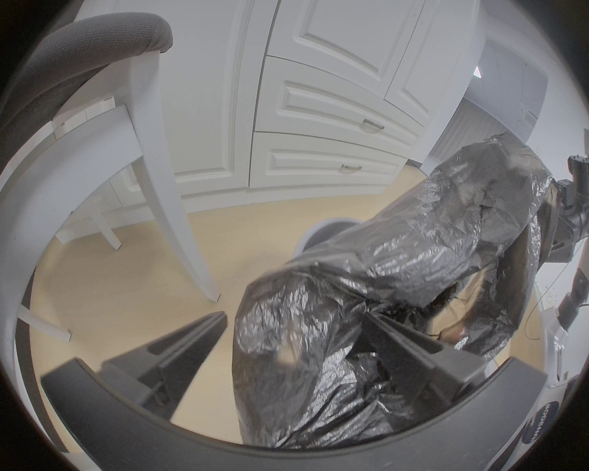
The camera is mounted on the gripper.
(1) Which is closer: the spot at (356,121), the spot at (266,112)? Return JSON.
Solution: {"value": "spot at (266,112)"}
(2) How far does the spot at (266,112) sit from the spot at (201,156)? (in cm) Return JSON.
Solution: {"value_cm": 19.6}
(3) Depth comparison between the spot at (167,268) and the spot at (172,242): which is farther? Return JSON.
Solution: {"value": "spot at (167,268)"}
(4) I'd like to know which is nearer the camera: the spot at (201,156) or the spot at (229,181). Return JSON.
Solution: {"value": "spot at (201,156)"}
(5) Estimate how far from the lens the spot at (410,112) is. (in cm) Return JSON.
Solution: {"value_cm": 44.0}
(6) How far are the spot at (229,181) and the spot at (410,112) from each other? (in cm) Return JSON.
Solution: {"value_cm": 73.8}
